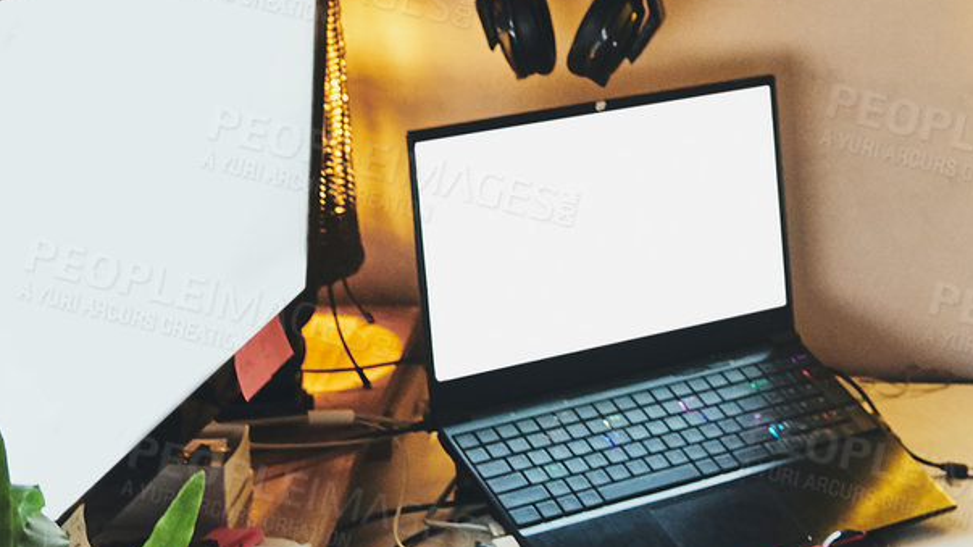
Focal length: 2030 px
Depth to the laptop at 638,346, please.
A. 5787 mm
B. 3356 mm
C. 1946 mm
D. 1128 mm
C
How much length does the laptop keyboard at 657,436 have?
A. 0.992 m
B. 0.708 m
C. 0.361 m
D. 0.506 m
C
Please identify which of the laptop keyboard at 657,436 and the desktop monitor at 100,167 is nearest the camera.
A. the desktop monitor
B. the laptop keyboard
A
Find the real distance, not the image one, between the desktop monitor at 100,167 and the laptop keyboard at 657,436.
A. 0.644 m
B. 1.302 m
A
